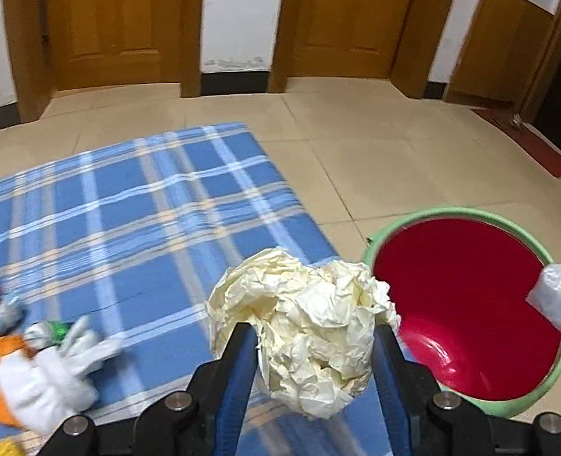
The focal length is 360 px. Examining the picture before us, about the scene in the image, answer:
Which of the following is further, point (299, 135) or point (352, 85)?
point (352, 85)

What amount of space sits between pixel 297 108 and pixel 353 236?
857 mm

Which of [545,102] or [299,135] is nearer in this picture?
[299,135]

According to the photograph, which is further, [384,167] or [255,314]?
[384,167]

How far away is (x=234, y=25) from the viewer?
1.49 m

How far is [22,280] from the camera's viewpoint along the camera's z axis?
24.3 cm

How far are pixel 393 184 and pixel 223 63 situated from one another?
101.0 cm

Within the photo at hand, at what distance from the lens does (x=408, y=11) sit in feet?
6.04

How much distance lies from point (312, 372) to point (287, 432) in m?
0.11

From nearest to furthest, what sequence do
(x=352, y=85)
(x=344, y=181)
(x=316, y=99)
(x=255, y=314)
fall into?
1. (x=255, y=314)
2. (x=344, y=181)
3. (x=316, y=99)
4. (x=352, y=85)

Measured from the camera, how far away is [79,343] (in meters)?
0.19

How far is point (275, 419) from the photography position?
0.638 feet

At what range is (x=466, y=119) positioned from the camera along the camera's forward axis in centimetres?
194.8

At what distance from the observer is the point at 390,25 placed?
6.251 ft

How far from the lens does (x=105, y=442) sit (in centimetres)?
6.4

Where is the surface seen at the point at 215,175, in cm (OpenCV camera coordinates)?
(-6.7, -5.4, 35.7)

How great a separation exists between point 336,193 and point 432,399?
1.21 m

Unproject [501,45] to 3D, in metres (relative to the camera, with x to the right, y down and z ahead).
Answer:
(1.407, -1.231, 1.793)

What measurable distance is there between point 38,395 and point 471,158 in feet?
6.09

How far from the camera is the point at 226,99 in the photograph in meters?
1.70

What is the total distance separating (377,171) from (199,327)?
1271 millimetres

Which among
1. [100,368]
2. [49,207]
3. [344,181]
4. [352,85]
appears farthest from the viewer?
[352,85]

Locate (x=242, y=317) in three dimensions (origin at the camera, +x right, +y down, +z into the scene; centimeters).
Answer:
(-1.3, 3.0, 11.8)
